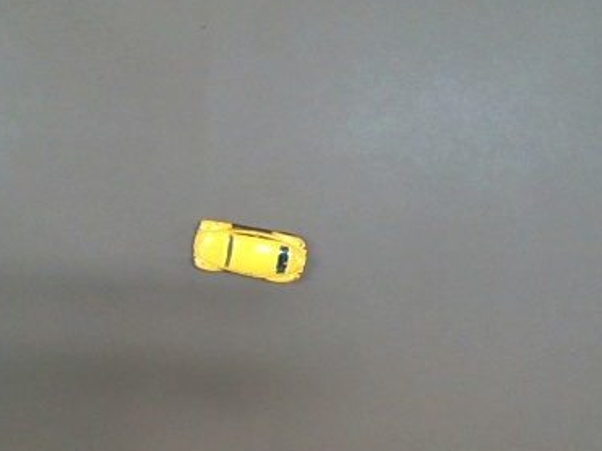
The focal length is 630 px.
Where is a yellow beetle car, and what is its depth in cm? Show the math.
Location: (271, 257)
Edge pixels: (193, 242), (305, 261)
Size in pixels = √((305 − 193)² + (261 − 242)²) = 114 px
Physical size ≈ 10.5 cm
Depth = focal length × physical size / size in pixels = 630 × 10.5 / 114 = 58.0 cm
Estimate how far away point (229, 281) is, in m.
0.618
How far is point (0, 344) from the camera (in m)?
0.640
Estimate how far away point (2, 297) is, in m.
0.631
